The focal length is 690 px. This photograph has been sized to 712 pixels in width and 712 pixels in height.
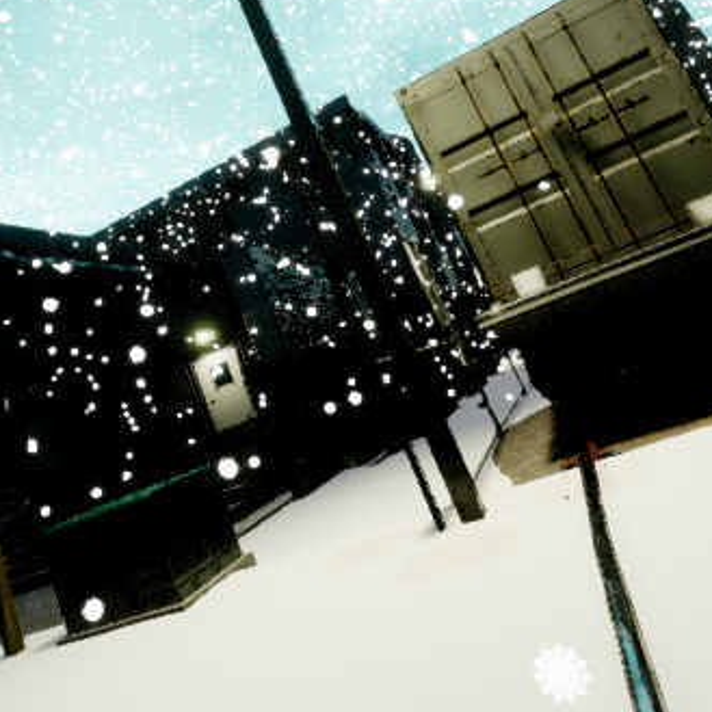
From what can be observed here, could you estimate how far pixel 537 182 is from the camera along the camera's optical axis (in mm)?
7385

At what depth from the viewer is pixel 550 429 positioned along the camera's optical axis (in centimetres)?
910

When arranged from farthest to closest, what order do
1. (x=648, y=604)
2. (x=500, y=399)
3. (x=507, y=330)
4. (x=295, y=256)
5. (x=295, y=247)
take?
(x=295, y=247), (x=295, y=256), (x=500, y=399), (x=507, y=330), (x=648, y=604)

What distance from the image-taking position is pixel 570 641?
3.16m

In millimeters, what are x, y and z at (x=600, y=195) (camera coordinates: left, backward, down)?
(-2372, -7217, -1648)

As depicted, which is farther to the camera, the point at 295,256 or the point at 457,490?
the point at 295,256

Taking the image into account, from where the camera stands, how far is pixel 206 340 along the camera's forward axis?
21.7 m

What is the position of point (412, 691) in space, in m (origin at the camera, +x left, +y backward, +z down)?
(-0.19, -3.19, 1.34)

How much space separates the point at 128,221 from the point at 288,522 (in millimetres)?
33269

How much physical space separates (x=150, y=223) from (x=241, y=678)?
39.3 meters

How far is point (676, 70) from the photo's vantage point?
6939 millimetres

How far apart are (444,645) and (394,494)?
19.3 feet

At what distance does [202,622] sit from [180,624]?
1.03ft

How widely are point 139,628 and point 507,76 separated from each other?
254 inches

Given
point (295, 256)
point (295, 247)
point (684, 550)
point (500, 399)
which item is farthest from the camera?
point (295, 247)

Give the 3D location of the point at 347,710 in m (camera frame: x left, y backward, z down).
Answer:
(0.08, -3.22, 1.45)

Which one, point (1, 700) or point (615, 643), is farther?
point (1, 700)

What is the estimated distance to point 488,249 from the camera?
24.8ft

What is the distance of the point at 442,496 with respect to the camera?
26.5 ft

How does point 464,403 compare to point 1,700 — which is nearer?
point 1,700

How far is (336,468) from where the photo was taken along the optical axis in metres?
14.6

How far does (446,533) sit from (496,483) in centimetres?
219

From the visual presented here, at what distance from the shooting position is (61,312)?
23.9 m
